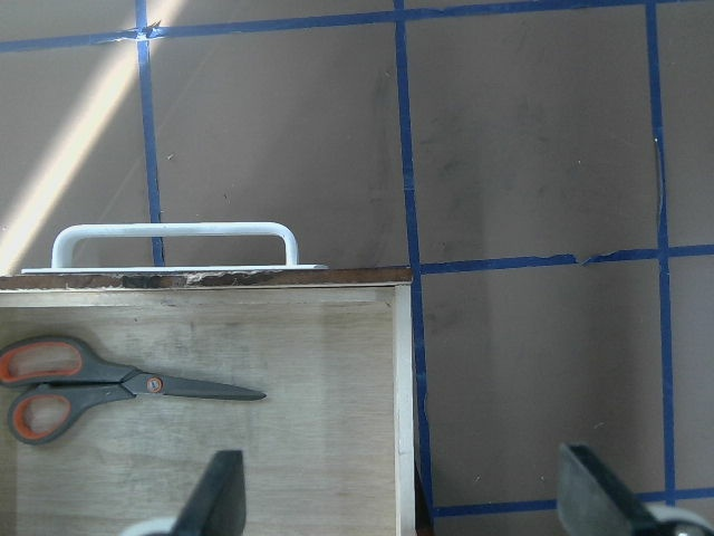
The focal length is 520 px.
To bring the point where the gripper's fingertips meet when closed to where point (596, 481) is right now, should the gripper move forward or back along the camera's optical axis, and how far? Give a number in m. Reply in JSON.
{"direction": "back", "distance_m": 0.038}

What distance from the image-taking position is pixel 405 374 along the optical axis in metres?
0.332

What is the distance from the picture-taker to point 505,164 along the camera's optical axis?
47.7 centimetres

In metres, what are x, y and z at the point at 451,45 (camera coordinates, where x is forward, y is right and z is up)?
(0.471, 0.084, 0.205)

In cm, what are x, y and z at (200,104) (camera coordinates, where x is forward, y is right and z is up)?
(47.6, -14.6, 15.2)

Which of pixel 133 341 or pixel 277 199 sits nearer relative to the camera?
pixel 133 341

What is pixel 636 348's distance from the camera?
0.485m

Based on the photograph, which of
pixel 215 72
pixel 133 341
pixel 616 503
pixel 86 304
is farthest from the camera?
pixel 215 72

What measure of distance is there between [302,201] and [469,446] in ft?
0.914

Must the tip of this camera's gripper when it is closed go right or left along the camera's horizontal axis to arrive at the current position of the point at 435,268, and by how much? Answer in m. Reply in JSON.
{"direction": "right", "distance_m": 0.059}

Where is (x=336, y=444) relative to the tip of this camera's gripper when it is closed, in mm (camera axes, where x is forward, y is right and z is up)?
(210, -28, -67)

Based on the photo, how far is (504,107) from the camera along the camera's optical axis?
1.556 ft

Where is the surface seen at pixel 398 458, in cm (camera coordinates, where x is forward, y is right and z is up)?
(32.7, 2.5, -11.9)

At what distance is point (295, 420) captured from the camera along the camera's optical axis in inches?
14.61

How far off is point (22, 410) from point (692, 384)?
567mm

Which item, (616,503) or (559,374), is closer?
(616,503)

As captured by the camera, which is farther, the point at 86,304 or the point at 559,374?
the point at 559,374

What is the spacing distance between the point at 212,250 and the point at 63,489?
223 mm

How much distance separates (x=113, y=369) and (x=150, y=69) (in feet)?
0.908

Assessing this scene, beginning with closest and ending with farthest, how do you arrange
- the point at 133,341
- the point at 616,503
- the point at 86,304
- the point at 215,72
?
the point at 616,503
the point at 86,304
the point at 133,341
the point at 215,72

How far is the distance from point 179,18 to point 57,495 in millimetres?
408

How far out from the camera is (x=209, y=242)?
483 millimetres

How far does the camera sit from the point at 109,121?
477 millimetres

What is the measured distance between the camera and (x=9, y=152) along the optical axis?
1.573 feet

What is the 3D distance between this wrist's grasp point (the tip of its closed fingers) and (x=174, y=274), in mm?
216

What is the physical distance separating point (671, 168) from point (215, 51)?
0.432m

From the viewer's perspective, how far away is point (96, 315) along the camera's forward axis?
0.377 metres
